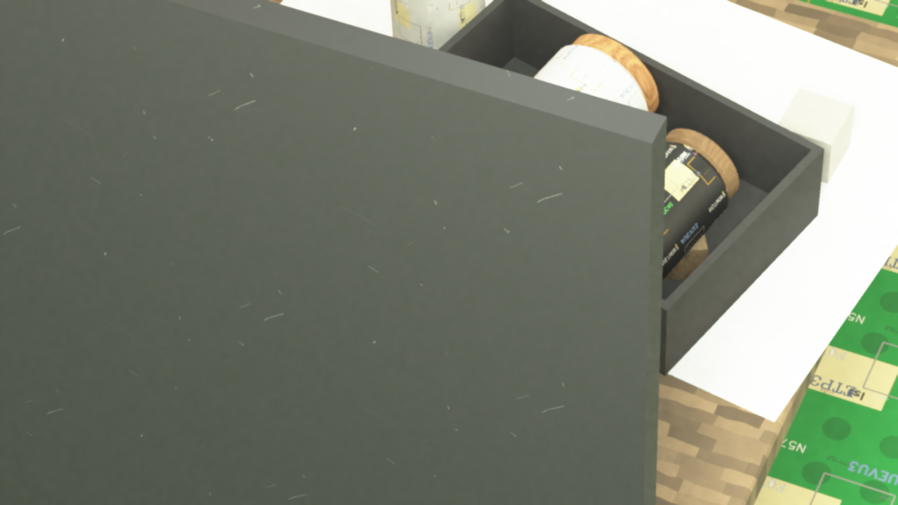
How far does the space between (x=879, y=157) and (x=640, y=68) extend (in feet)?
0.717

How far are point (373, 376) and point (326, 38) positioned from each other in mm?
268

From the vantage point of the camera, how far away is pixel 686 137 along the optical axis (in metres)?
2.066

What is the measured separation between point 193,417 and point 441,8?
0.541 meters

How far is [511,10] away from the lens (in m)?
2.232

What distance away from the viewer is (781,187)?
2.069 m

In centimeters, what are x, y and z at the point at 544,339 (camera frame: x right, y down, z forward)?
(5.3, 4.8, 153.9)

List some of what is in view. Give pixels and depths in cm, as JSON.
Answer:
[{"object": "cube", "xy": [821, 126], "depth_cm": 214.9}]

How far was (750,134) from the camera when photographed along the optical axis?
83.89 inches

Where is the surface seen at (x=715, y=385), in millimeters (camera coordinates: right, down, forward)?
(195, 98, 2044)

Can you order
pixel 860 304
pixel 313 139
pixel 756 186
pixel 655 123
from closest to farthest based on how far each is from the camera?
pixel 655 123 → pixel 313 139 → pixel 756 186 → pixel 860 304

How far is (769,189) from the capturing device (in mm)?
2158

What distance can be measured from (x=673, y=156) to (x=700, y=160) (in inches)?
0.80

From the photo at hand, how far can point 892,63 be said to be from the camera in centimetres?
225.6

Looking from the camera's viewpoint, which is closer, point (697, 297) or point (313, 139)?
point (313, 139)

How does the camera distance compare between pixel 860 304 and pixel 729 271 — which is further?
pixel 860 304

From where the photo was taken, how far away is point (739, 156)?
2.158 m

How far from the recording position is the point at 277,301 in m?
1.623
